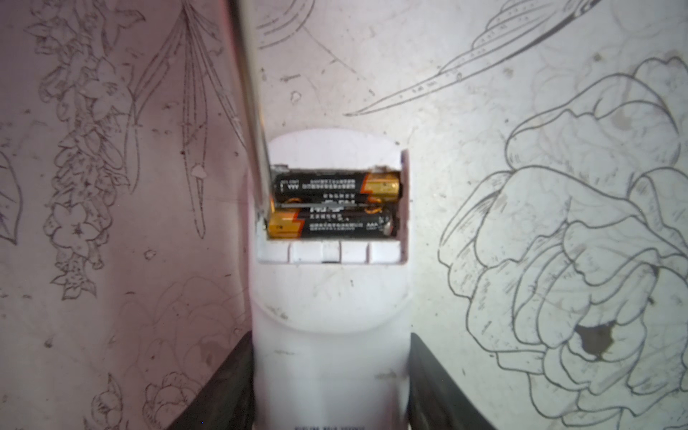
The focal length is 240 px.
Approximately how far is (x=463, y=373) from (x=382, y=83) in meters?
0.113

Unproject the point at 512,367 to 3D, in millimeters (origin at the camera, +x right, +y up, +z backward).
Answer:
(74, -59, -97)

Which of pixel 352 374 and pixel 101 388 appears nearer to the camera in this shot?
pixel 352 374

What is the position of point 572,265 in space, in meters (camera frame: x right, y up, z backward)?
(0.096, -0.021, -0.096)

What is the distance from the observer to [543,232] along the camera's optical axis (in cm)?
9.5

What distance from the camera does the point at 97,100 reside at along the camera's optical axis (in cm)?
9.5

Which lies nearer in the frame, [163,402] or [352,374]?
[352,374]

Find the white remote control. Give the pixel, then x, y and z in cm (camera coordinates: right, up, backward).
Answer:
(331, 354), at (0.0, -4.3, -7.7)

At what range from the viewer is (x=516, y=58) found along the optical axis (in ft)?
0.305

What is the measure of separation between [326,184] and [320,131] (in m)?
0.016

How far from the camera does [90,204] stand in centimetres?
9.7

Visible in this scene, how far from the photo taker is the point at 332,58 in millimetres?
94

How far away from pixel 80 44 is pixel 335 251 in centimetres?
12.4

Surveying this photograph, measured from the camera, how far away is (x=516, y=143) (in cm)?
9.4

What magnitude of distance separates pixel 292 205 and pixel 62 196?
0.095 metres

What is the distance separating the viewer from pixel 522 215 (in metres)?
0.095

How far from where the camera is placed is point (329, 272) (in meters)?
0.076
